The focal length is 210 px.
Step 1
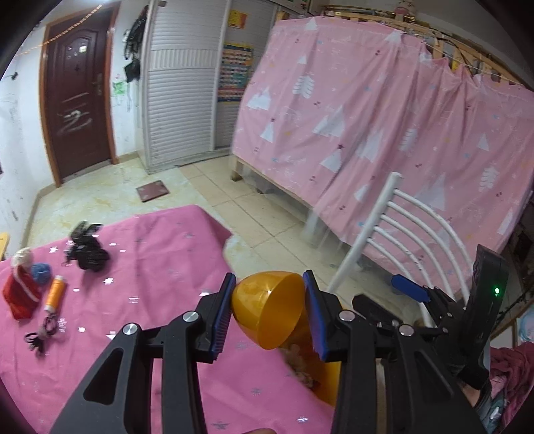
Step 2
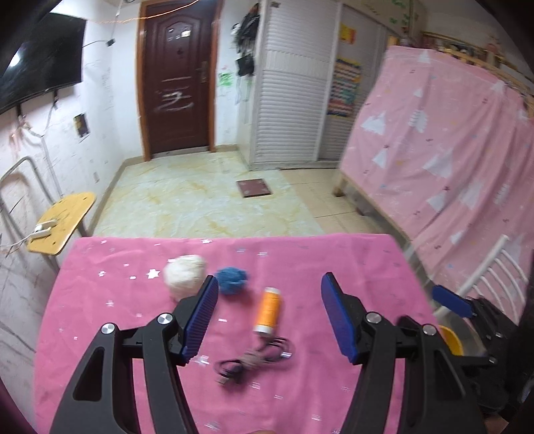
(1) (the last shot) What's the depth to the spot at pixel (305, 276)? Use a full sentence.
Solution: The camera sees the spot at pixel (305, 276) at a depth of 26.2 cm.
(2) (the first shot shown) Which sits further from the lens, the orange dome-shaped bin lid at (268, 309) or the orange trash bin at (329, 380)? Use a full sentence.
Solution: Between the orange trash bin at (329, 380) and the orange dome-shaped bin lid at (268, 309), the object deeper in the scene is the orange trash bin.
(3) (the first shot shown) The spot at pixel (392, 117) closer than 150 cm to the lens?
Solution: yes
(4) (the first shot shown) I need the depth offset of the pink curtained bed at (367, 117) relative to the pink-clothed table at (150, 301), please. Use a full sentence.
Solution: Along the viewing axis, the pink curtained bed at (367, 117) lies beyond the pink-clothed table at (150, 301) by 72.3 cm.
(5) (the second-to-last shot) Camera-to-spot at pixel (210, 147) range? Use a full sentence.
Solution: The spot at pixel (210, 147) lies at roughly 207.0 cm from the camera.
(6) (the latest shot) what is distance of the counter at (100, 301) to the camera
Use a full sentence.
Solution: The counter at (100, 301) has a depth from the camera of 18.6 cm.
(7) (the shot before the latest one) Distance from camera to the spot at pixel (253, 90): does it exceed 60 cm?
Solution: yes
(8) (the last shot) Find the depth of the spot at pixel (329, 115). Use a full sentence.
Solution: The spot at pixel (329, 115) appears at a camera distance of 188.7 cm.
